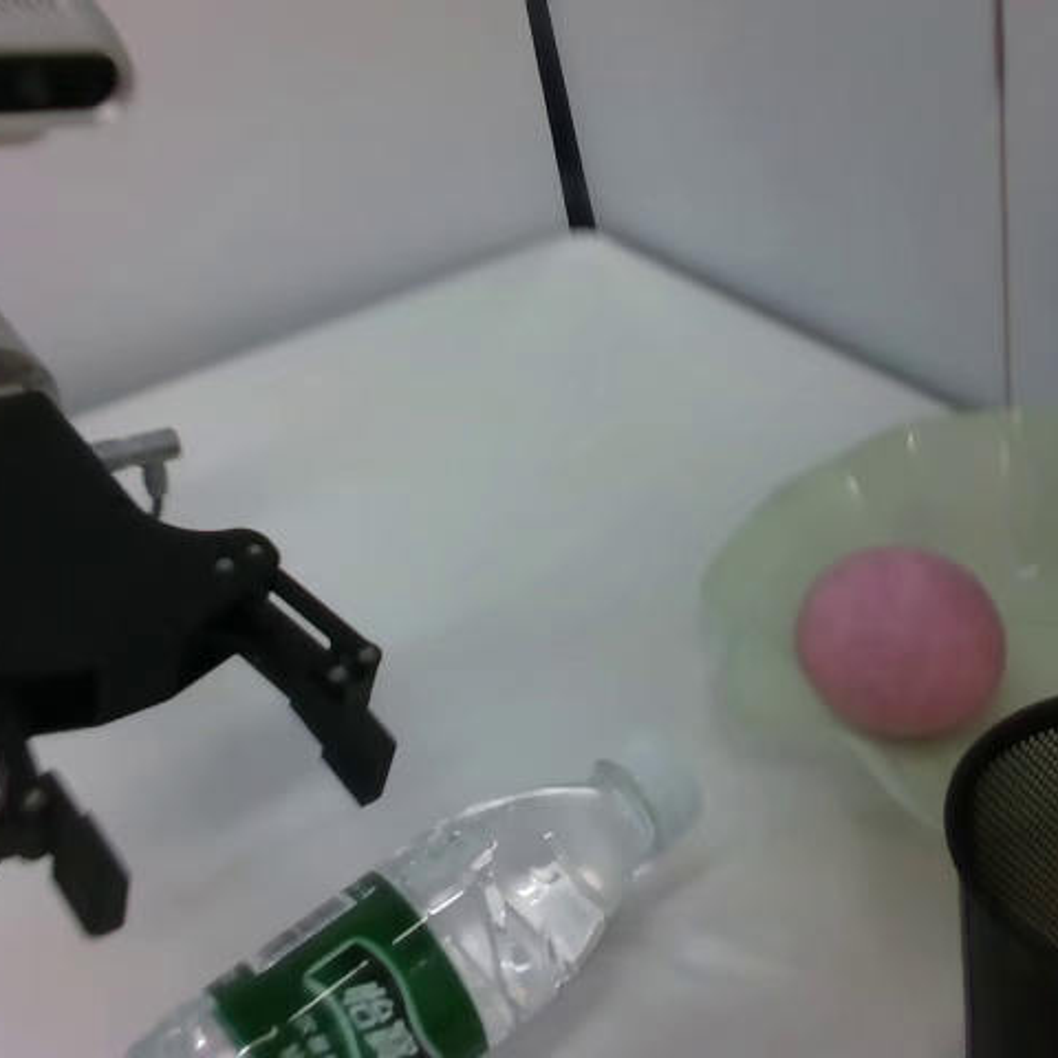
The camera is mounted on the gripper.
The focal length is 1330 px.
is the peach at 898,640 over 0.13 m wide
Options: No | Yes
No
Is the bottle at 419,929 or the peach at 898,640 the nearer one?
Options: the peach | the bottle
the bottle
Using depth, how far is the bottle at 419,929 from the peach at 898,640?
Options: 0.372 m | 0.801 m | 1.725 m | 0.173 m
0.173 m
